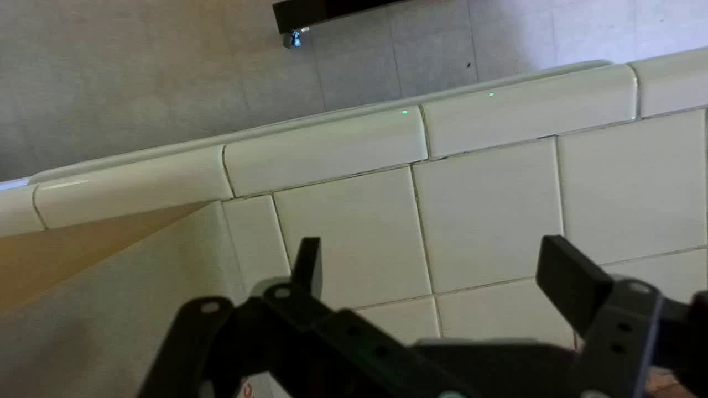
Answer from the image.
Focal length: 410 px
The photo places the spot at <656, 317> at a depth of 99 mm.
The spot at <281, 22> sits 1099 mm from the camera.
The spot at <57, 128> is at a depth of 1231 mm.
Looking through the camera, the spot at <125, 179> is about 316 mm away.
